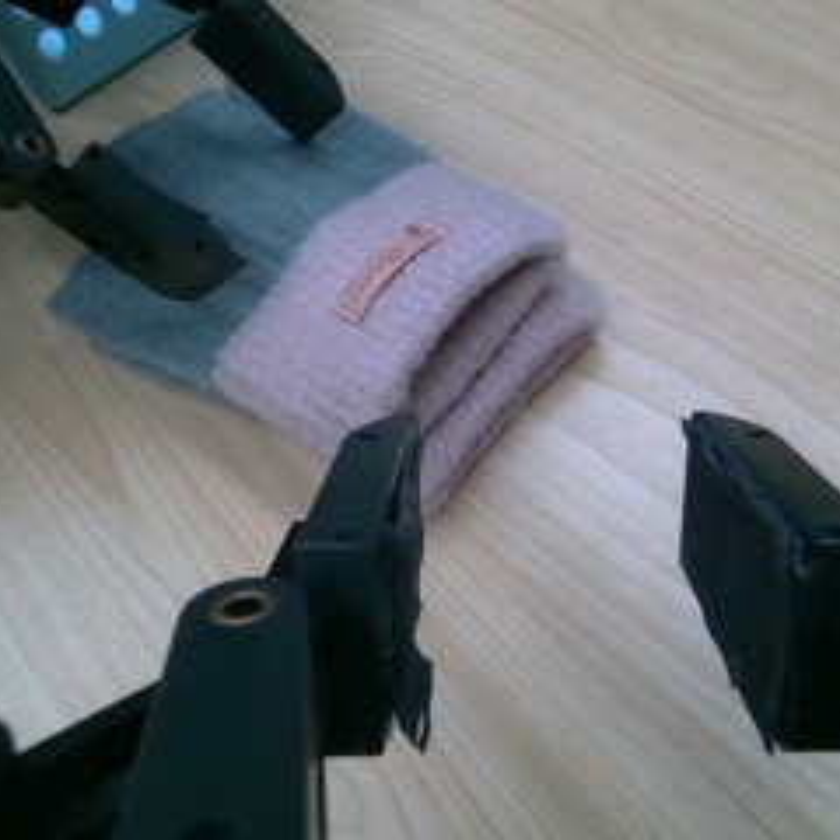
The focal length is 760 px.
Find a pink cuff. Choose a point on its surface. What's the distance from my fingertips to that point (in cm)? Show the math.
Where the fingertips would meet: at (548, 478), depth ≈ 11.2 cm
Pink cuff: at (432, 323), depth ≈ 16.3 cm
Ahead = object depth − fingertip depth = 16.3 − 11.2 = 5.1 cm
Right of the fingertips ≈ -2.1 cm
Down from the fingertips ≈ -2.9 cm
Total distance = √(ahead² + right² + down²) = √(5.1² + (-2.1)² + (-2.9)²) = 6.2 cm
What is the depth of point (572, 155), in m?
0.24
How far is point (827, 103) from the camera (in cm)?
24.7
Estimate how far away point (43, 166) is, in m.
0.15
